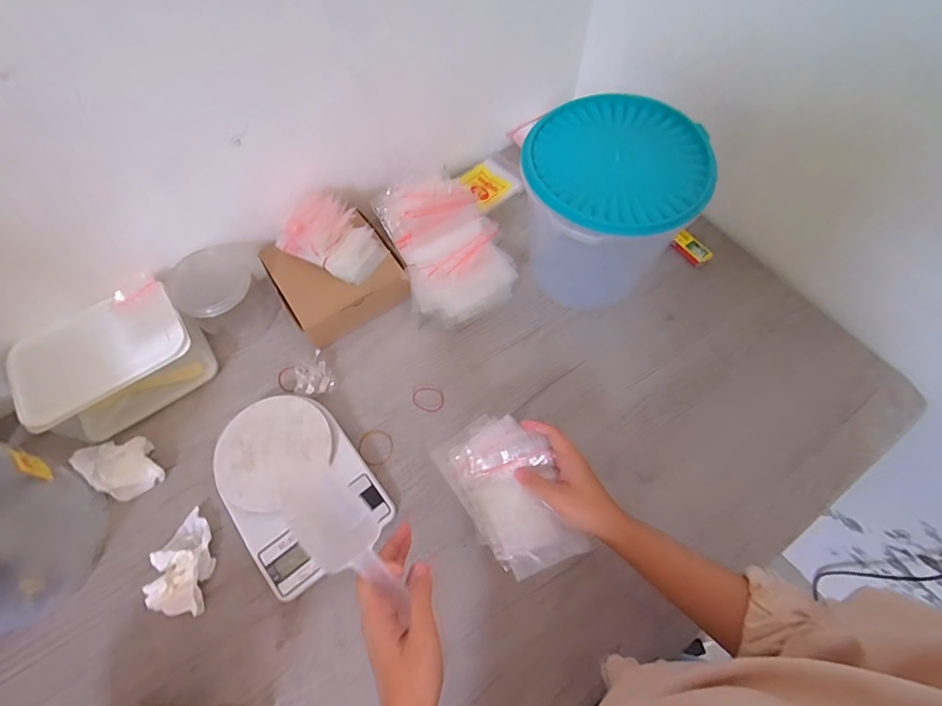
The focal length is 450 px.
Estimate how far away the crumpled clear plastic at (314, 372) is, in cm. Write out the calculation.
Edges: (315, 350), (315, 395)
Actual size ≈ 5.9 cm
Size in the image = 395 − 350 = 45 px
Distance from the camera = focal length × actual size / size in the image = 450 × 5.9 / 45 = 59.0 cm
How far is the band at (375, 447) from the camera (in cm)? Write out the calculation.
Edges: (375, 428), (375, 466)
Actual size ≈ 4.7 cm
Size in the image = 466 − 428 = 38 px
Distance from the camera = focal length × actual size / size in the image = 450 × 4.7 / 38 = 55.7 cm
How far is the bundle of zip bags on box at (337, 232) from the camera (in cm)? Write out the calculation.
Edges: (290, 214), (382, 260)
Actual size ≈ 13.7 cm
Size in the image = √((382 − 290)² + (260 − 214)²) = 103 px
Distance from the camera = focal length × actual size / size in the image = 450 × 13.7 / 103 = 59.9 cm
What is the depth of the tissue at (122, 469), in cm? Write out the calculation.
Edges: (81, 476), (153, 445)
Actual size ≈ 9.4 cm
Size in the image = √((153 − 81)² + (476 − 445)²) = 78 px
Distance from the camera = focal length × actual size / size in the image = 450 × 9.4 / 78 = 54.2 cm
